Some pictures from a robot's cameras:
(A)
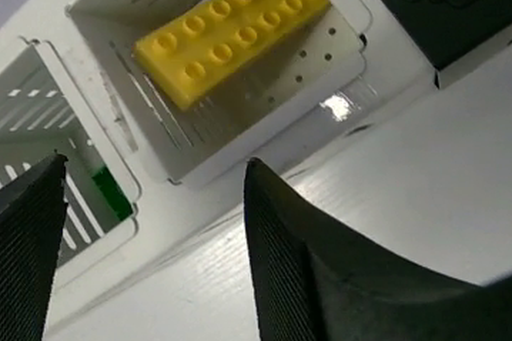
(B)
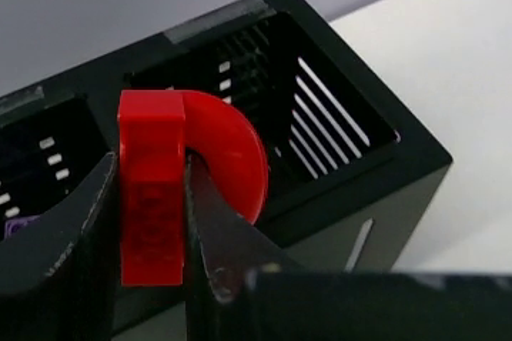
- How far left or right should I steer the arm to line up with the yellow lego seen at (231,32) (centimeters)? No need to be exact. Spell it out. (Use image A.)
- three centimetres right
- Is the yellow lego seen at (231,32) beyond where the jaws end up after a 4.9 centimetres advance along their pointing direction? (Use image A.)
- yep
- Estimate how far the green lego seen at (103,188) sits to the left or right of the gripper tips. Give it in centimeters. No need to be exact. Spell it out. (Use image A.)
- four centimetres left
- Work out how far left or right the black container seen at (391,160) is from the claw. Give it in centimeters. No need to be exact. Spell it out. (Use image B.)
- eight centimetres right
